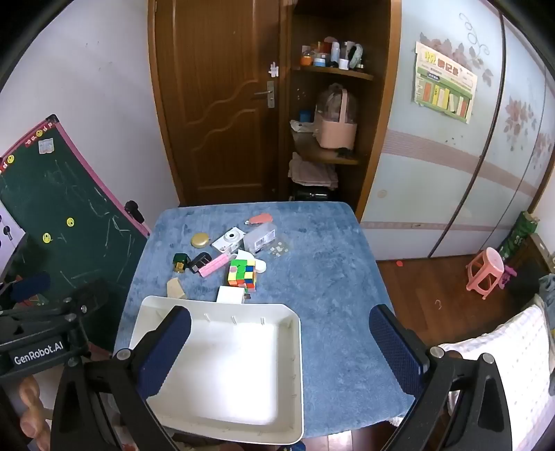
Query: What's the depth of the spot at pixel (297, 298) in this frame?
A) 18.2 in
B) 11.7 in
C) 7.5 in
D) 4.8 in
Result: A
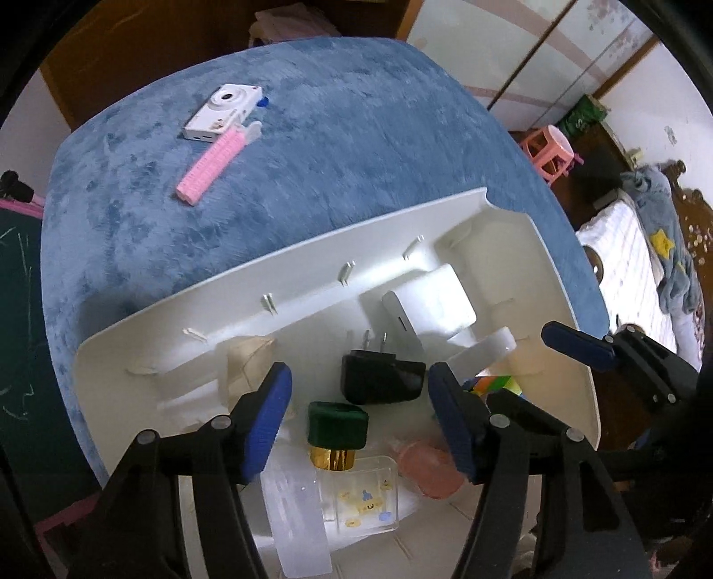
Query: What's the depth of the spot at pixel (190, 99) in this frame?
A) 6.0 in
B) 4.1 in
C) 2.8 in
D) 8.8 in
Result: D
